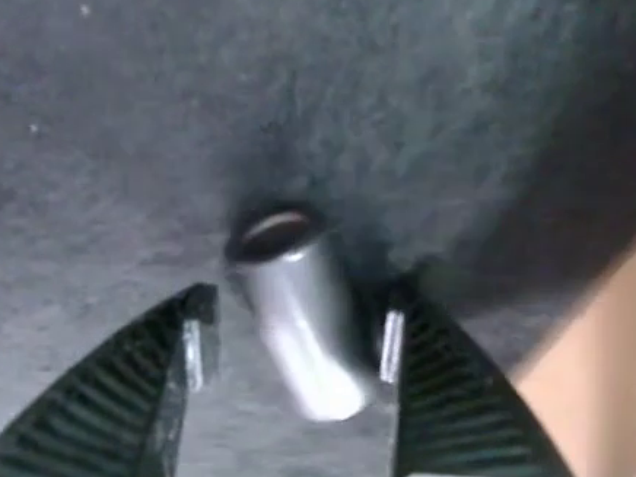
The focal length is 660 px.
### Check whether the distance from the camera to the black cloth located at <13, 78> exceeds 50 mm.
Yes.

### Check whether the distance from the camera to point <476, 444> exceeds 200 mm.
No.

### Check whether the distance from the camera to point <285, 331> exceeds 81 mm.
Yes.

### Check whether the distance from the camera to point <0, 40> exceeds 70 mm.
Yes.

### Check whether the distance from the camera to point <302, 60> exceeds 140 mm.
No.

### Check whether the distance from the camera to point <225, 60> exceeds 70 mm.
Yes.

